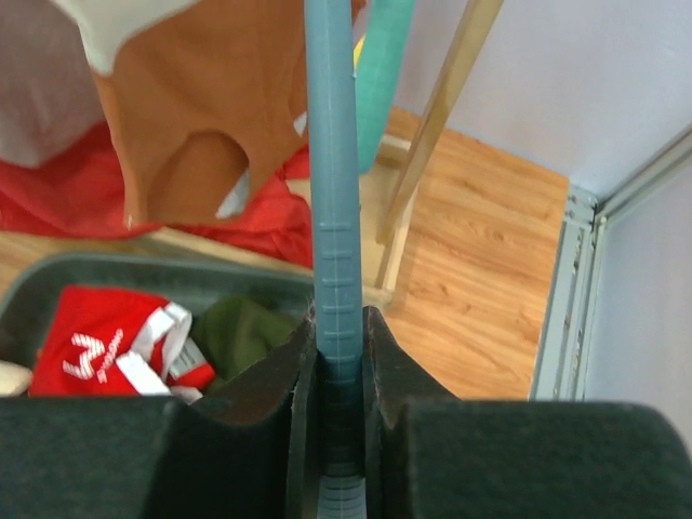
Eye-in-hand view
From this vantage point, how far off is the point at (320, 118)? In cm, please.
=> Maybe 9.7 cm.
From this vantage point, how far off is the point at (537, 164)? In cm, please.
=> Maybe 72.0 cm.
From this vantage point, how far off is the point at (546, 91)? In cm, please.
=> Maybe 61.0 cm.
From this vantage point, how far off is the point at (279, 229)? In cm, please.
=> Maybe 57.3 cm.
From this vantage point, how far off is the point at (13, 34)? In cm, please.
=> Maybe 32.3 cm.
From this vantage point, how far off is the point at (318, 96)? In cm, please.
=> Maybe 9.7 cm.
